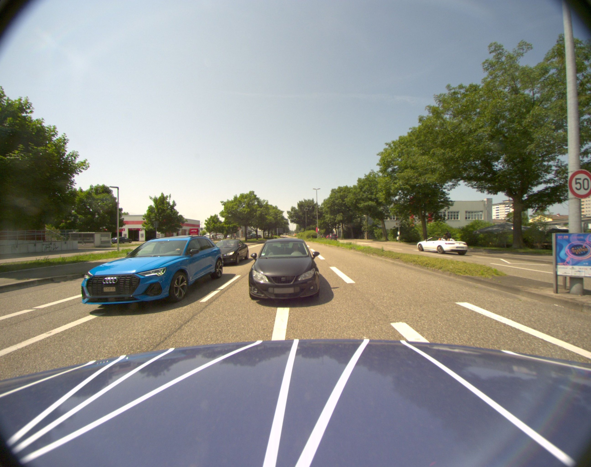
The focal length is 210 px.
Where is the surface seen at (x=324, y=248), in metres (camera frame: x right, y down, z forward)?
(2.92, 1.37, 21.88)

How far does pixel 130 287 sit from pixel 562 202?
26.4 metres

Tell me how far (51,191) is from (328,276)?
1407cm

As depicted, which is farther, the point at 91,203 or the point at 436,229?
the point at 436,229

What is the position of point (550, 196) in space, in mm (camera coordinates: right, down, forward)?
(18322, -2849, 14980)

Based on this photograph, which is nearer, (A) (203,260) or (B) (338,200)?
(A) (203,260)

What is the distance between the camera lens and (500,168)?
17.2m

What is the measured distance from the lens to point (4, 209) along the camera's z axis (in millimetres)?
9286

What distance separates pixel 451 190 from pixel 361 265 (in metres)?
24.5

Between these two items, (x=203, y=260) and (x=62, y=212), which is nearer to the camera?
(x=203, y=260)

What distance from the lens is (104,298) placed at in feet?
13.3

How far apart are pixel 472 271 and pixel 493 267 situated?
5418 millimetres

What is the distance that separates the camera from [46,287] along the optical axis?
7751 millimetres

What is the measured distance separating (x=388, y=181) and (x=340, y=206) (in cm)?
3319

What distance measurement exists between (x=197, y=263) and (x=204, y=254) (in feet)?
2.33

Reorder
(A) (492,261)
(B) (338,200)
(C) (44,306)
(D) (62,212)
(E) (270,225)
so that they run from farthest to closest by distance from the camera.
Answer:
(E) (270,225) → (B) (338,200) → (A) (492,261) → (D) (62,212) → (C) (44,306)

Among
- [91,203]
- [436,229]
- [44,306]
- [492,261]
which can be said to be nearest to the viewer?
[44,306]

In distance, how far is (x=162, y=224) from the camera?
34.1 metres

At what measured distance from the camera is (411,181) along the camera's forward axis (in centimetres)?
2027

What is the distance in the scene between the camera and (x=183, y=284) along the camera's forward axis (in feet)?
17.2

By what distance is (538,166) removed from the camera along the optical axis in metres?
14.3

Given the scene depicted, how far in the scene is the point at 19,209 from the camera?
31.7ft

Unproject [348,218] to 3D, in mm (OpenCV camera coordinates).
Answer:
(15577, -5218, 62069)
